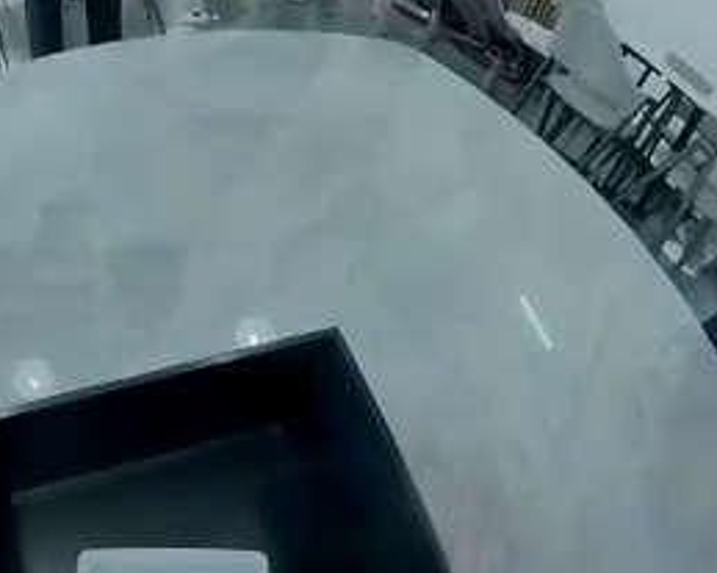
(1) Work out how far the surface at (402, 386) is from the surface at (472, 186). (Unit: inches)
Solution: It comes to 7.4 inches.
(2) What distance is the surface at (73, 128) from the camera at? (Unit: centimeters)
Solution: Roughly 23.9 centimeters from the viewpoint.
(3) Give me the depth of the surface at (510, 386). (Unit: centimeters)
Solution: The surface at (510, 386) sits about 21.3 centimeters away.
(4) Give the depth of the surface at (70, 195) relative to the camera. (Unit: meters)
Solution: The depth is 0.197 meters.
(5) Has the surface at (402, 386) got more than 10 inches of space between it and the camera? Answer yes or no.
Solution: no
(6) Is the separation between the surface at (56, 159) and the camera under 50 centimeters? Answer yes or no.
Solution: yes
